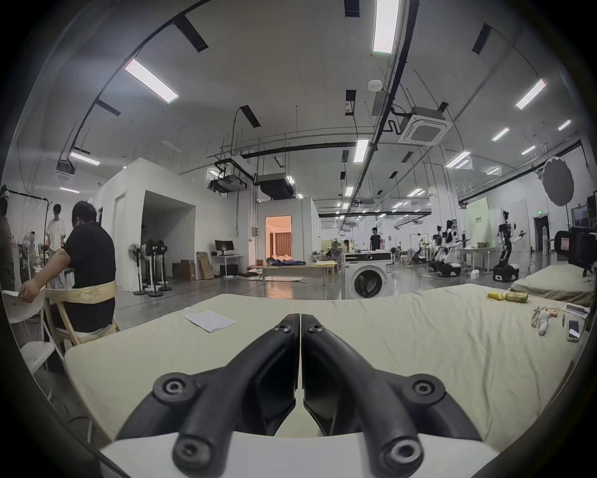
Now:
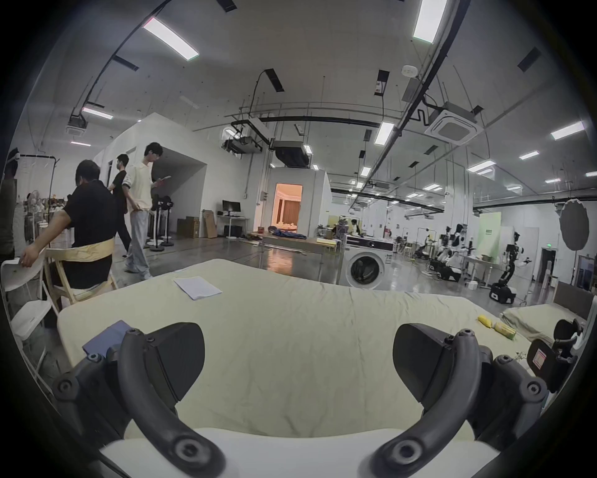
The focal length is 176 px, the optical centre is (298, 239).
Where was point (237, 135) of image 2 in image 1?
[221, 175]
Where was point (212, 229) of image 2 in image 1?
[208, 270]
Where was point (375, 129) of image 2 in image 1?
[351, 149]
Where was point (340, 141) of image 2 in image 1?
[320, 167]
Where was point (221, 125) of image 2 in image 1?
[205, 167]
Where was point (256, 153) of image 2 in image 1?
[242, 190]
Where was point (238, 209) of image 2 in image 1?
[231, 248]
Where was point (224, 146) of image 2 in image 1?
[210, 187]
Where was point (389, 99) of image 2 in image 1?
[360, 117]
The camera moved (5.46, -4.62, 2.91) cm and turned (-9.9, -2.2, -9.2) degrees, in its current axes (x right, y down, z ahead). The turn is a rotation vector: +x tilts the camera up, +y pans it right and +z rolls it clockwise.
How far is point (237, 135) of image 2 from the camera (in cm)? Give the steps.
Same point in image 1: (221, 175)
Lens distortion: too large to triangulate
Estimated depth: about 564.0 cm
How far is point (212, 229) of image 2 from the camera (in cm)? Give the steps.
Same point in image 1: (208, 270)
Lens distortion: too large to triangulate
Estimated depth: about 528.3 cm
